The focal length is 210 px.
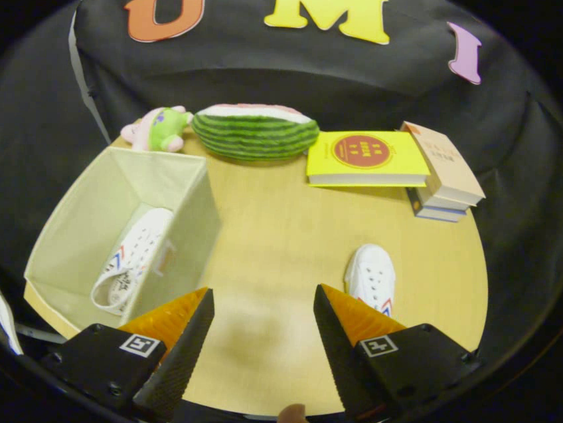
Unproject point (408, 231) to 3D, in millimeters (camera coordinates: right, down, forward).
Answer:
(280, 52, 407)

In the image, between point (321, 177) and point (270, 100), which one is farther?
point (270, 100)

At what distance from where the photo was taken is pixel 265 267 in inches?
13.22

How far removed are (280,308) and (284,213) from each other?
20.1 centimetres

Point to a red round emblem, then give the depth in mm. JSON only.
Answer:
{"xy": [365, 157], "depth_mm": 435}

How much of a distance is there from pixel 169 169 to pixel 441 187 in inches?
19.88

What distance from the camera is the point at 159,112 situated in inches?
15.77

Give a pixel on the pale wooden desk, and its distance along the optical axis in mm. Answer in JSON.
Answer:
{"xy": [285, 243], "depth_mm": 369}

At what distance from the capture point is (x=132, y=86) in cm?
50.6

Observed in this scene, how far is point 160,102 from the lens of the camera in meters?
0.584

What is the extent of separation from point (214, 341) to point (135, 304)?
16.0cm

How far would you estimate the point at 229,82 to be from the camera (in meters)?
0.526

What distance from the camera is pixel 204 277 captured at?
0.313m

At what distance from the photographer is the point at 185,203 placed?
22.1 cm

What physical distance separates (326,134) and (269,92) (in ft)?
0.781

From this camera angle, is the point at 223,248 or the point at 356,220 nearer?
the point at 223,248

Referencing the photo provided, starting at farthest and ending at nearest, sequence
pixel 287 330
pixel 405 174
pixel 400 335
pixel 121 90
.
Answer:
pixel 121 90 > pixel 405 174 > pixel 287 330 > pixel 400 335

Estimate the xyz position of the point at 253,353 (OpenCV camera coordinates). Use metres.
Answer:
(-0.034, 0.234, 0.238)

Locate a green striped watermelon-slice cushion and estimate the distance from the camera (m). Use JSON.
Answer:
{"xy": [259, 134], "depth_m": 0.392}

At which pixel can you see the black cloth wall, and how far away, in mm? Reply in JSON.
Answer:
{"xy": [299, 83], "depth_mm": 520}

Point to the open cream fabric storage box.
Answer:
(64, 229)

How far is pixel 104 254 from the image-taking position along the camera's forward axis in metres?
0.298
